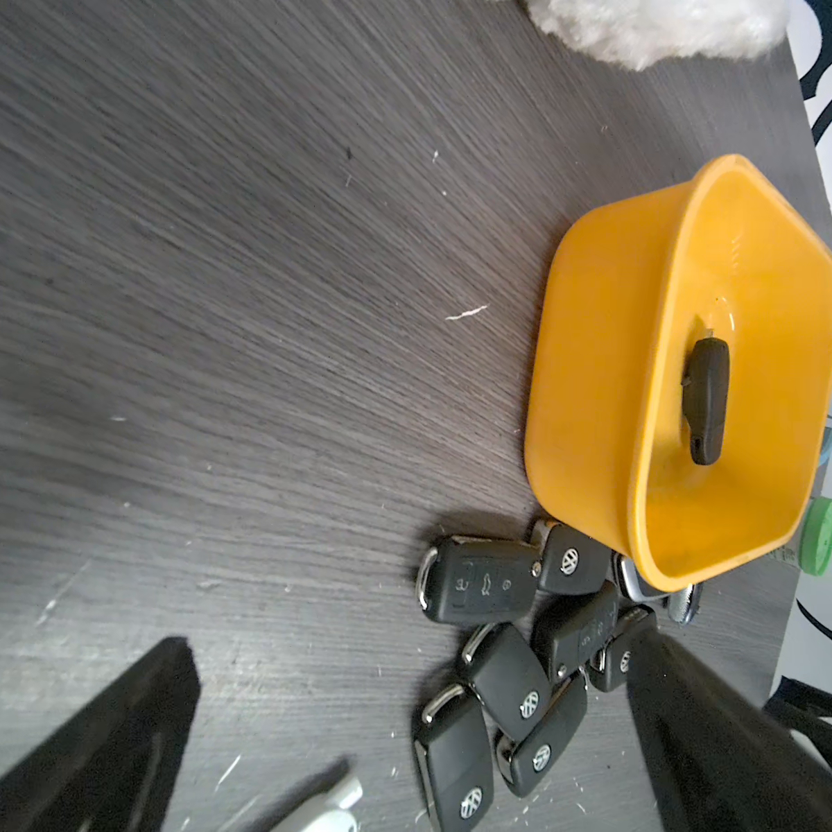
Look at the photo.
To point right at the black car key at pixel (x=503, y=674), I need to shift 4.5 cm right and 11.4 cm down.
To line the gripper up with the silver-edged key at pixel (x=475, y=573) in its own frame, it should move 2.9 cm right and 5.8 cm down.
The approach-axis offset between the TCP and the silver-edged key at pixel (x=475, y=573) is 8.0 cm.
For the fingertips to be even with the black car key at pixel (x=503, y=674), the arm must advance 7.6 cm.
